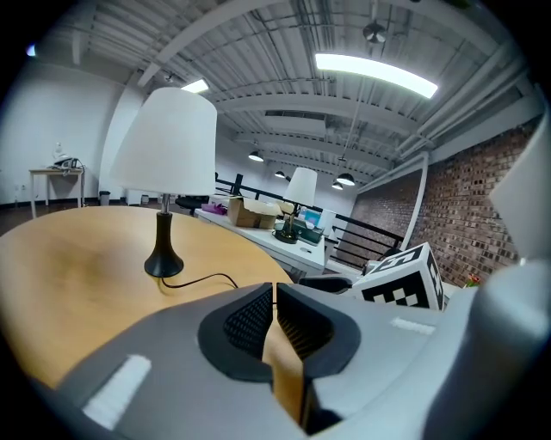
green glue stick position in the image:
no green glue stick in this image
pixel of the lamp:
(166, 145)
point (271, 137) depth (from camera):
4.00 m
